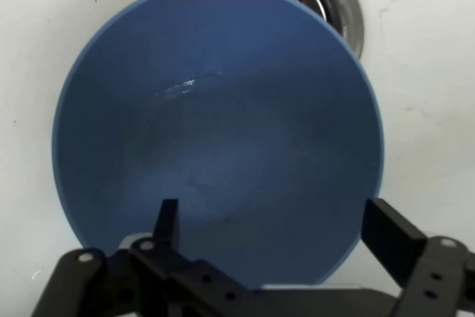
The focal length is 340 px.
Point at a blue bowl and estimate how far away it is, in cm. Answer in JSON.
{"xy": [218, 117], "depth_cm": 23.5}
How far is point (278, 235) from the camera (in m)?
0.219
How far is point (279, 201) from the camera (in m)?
0.230
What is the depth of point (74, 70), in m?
0.159
